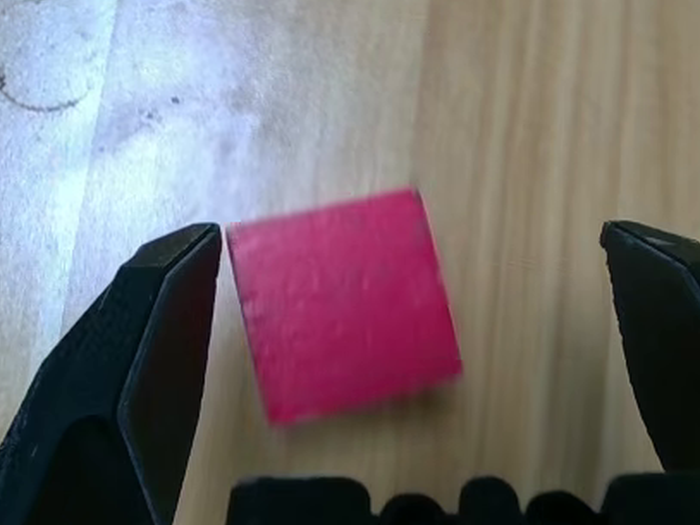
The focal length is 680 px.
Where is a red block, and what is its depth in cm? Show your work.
Location: (343, 305)
Edge pixels: (323, 207), (366, 409)
Size in the image = √((366 − 323)² + (409 − 207)²) = 207 px
Real size ≈ 3.7 cm
Distance = focal length × real size ÷ size in the image = 680 × 3.7 ÷ 207 = 12.2 cm
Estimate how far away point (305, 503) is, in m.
0.062
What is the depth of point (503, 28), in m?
0.178
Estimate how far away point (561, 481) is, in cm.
16.2
